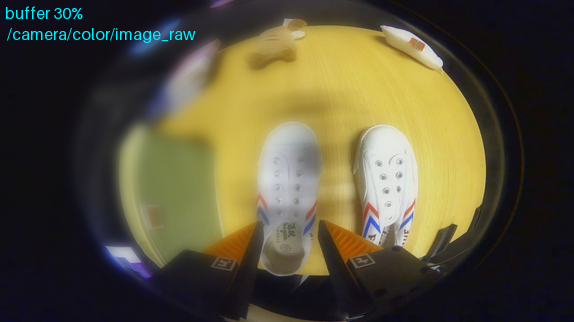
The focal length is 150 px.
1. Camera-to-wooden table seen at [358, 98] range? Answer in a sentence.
That's 20.0cm.
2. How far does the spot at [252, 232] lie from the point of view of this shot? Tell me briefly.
Roughly 12.0cm.
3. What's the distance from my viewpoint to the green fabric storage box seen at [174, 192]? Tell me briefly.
Depth: 17.0cm.
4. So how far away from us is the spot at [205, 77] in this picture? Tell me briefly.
About 27.1cm.
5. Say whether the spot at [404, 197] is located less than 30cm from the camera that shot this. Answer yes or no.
yes
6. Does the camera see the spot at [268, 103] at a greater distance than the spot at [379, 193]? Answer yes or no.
yes
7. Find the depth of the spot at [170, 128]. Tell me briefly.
About 35.1cm.
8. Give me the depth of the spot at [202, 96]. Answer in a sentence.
The spot at [202, 96] sits about 31.9cm away.
